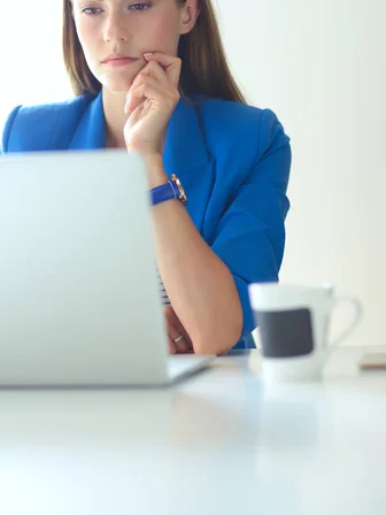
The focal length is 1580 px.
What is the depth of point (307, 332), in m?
1.571
